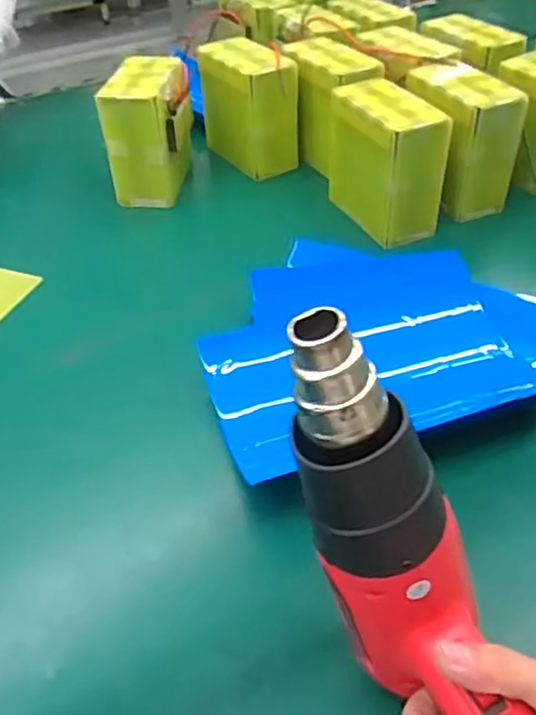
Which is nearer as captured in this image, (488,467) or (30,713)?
(30,713)

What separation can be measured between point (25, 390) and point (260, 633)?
1.081 ft

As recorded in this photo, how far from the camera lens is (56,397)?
62.4 centimetres

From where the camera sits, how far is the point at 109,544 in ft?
1.71

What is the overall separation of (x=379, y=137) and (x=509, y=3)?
4.150ft

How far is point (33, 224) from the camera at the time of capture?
2.830 ft

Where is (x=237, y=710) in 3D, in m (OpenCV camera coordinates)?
(-0.019, 0.218, 0.405)

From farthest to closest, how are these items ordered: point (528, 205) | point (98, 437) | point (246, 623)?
1. point (528, 205)
2. point (98, 437)
3. point (246, 623)

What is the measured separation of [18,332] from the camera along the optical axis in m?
0.68

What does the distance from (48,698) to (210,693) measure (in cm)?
9.9

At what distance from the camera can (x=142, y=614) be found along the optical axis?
460mm

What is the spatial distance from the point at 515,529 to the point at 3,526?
0.40 m

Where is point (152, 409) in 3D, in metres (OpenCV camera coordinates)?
(-0.107, 0.049, 0.613)

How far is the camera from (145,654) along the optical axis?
1.429 feet

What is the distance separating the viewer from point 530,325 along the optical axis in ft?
2.08

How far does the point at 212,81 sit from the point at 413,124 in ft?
1.07

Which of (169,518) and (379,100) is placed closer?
(169,518)

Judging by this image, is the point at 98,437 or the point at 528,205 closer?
the point at 98,437

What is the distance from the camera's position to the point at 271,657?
425 millimetres

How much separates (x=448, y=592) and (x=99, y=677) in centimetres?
24.0

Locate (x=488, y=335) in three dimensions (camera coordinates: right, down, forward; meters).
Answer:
(0.213, -0.021, 0.622)

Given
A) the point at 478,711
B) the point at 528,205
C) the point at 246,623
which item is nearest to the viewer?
the point at 478,711

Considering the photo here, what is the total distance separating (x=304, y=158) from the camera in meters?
0.91
